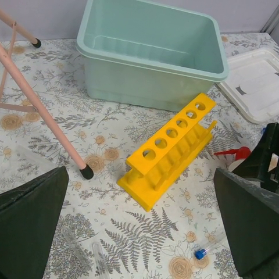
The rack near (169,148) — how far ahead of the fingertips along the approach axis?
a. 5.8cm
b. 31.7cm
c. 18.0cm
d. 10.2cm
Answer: c.
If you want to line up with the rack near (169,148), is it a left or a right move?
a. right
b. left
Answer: a.
